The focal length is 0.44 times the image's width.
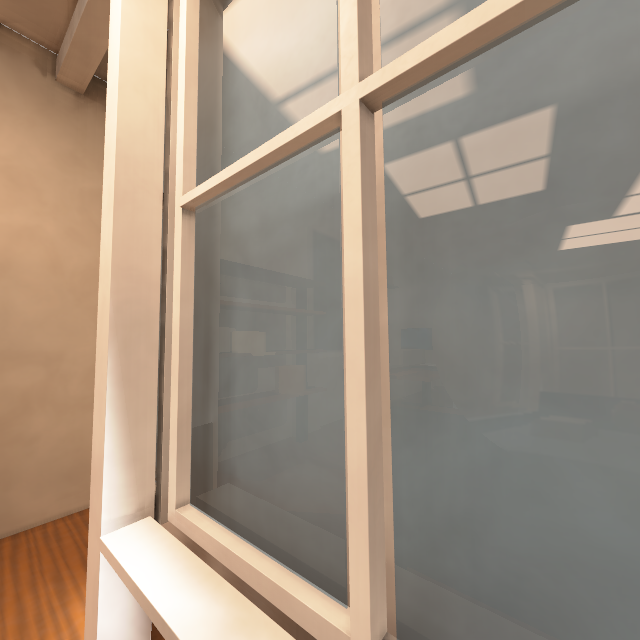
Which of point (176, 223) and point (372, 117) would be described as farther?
point (176, 223)

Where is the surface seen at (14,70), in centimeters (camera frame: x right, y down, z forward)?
(-201.3, -164.4, 199.8)

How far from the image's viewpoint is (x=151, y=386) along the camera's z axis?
4.009 feet

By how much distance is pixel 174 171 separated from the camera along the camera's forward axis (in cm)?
133.2

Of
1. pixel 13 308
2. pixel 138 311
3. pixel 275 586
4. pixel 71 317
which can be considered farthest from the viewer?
pixel 71 317

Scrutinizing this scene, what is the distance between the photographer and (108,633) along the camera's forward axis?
3.509 feet

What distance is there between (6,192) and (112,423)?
1912 millimetres

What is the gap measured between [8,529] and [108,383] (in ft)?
5.68

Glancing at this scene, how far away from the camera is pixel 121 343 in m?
1.15

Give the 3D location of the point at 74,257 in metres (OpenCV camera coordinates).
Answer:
(-1.774, -0.452, 2.191)

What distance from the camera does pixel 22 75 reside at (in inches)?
79.80

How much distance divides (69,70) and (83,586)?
10.241 ft

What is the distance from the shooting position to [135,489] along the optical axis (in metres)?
1.16

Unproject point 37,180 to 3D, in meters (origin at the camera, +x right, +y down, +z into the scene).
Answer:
(-1.917, -0.947, 2.057)

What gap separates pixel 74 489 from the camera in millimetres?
2121

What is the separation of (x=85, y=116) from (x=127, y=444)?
2532 millimetres

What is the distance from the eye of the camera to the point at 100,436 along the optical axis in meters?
1.12

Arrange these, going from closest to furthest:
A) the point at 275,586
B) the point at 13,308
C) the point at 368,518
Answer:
the point at 368,518, the point at 275,586, the point at 13,308

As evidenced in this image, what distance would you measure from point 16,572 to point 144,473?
119.7 cm

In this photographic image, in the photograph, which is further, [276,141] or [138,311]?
[138,311]

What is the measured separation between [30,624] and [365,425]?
180.9 centimetres

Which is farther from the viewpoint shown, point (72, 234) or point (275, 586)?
point (72, 234)

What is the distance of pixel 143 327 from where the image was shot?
1.21m
